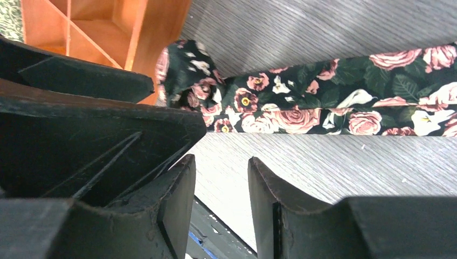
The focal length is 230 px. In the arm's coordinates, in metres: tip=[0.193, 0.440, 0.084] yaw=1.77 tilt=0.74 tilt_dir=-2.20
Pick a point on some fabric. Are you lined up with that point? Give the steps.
Fabric: pixel (385, 94)
Spot straight below the gripper: (260, 131)
Gap right in the picture ~ 0.082 m
Gap up in the picture ~ 0.042 m
Picture right, in the arm's axes = (cos(yaw), sin(yaw)) = (cos(1.77), sin(1.77)) = (-0.198, 0.980)
Picture up, in the arm's axes = (-sin(yaw), cos(yaw)) = (-0.980, -0.198)
Move = gap right * picture right + gap up * picture up = 0.082 * (-0.198, 0.980) + 0.042 * (-0.980, -0.198) = (-0.057, 0.072) m
Target = tip + move = (0.193, 0.440) + (-0.057, 0.072) = (0.136, 0.512) m
Distance to move = sqrt((-0.057)**2 + 0.072**2) = 0.092 m
Lined up (within 0.02 m)? 0.092 >= 0.02, so no
